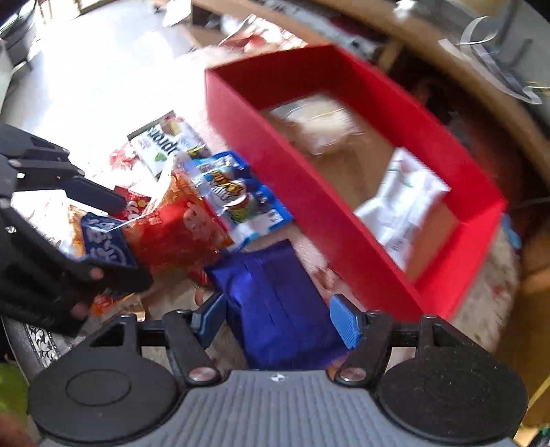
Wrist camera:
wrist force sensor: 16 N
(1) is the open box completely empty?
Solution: No, there are a couple of packets inside it.
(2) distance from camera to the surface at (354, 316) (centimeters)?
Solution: approximately 9.5 centimetres
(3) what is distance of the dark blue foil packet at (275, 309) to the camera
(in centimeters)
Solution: approximately 17.0 centimetres
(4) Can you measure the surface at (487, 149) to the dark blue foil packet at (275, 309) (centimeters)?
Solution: approximately 38.9 centimetres
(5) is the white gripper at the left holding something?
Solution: The gripper at the left is black, not white, and there's a crinkly packet at its fingers.
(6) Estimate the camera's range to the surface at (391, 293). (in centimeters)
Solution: approximately 15.7 centimetres
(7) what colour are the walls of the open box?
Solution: Red
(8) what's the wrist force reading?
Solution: 16 N
